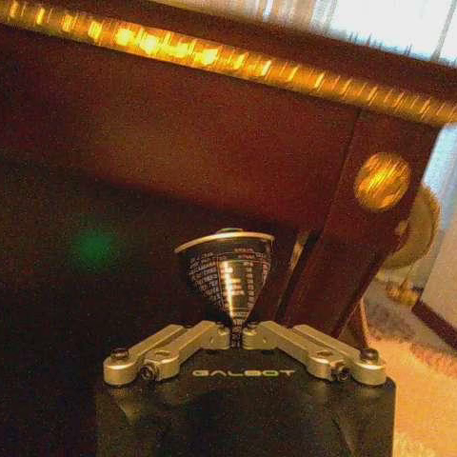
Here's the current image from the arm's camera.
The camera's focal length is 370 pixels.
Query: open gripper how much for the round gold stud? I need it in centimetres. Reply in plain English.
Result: 4.5 cm or so.
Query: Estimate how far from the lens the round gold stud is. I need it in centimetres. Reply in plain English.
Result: Around 31.8 cm.
